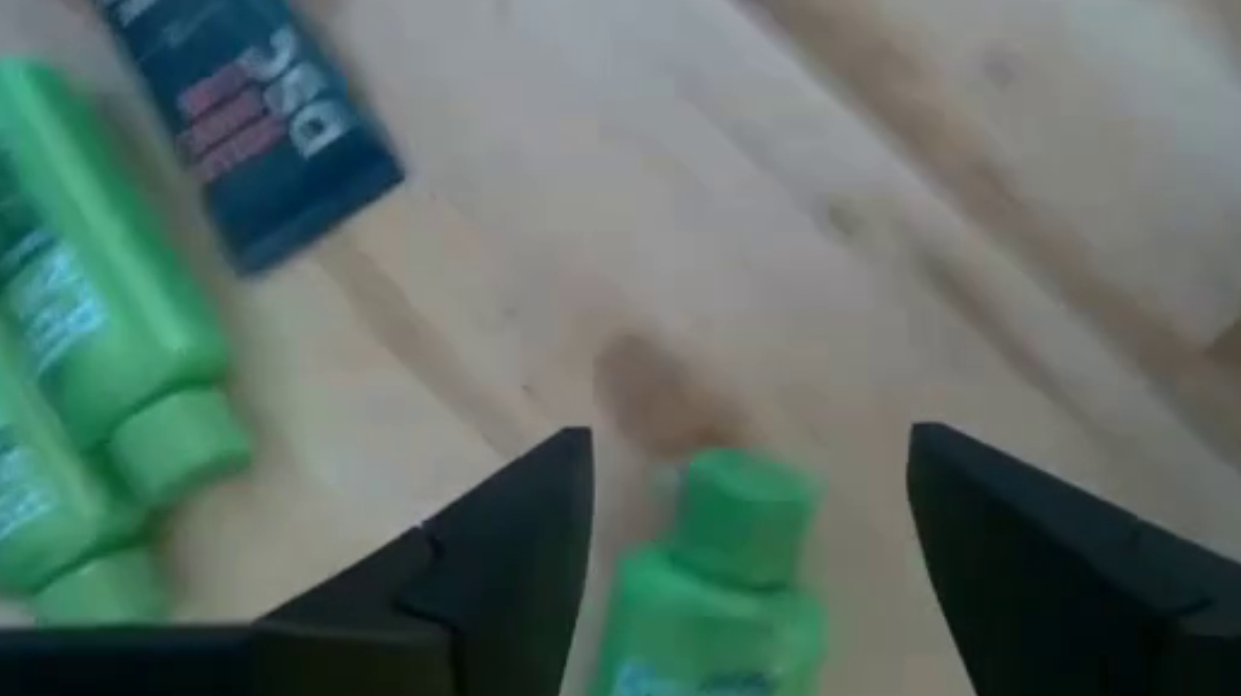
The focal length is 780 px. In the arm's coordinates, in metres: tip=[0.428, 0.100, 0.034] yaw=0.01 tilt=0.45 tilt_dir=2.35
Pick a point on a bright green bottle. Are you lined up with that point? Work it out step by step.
Bright green bottle: at (714, 632)
Where the gripper would land: (810, 413)
Error right in the picture ≈ -0.010 m
Error up in the picture ≈ -0.032 m
Picture right, in the arm's axes = (cos(yaw), sin(yaw)) = (cos(0.01), sin(0.01)) = (1.000, 0.010)
Picture up, in the arm's axes = (-sin(yaw), cos(yaw)) = (-0.010, 1.000)
Move = error right × picture right + error up × picture up = -0.010 × (1.000, 0.010) + (-0.032) × (-0.010, 1.000) = (-0.010, -0.032) m
Target = tip + move = (0.428, 0.100) + (-0.010, -0.032) = (0.418, 0.068) m
Length of the move = √((-0.010)² + (-0.032)²) = 0.034 m
Lined up (within 0.02 m)? 0.034 ≥ 0.02, so no
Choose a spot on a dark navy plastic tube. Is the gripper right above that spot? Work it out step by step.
Dark navy plastic tube: at (280, 148)
Where the gripper would land: (810, 413)
Error right in the picture ≈ -0.105 m
Error up in the picture ≈ 0.051 m
Picture right, in the arm's axes = (cos(yaw), sin(yaw)) = (cos(0.01), sin(0.01)) = (1.000, 0.010)
Picture up, in the arm's axes = (-sin(yaw), cos(yaw)) = (-0.010, 1.000)
Move = error right × picture right + error up × picture up = -0.105 × (1.000, 0.010) + 0.051 × (-0.010, 1.000) = (-0.106, 0.050) m
Target = tip + move = (0.428, 0.100) + (-0.106, 0.050) = (0.322, 0.150) m
Length of the move = √((-0.106)² + 0.050²) = 0.117 m
Lined up (within 0.02 m)? 0.117 ≥ 0.02, so no
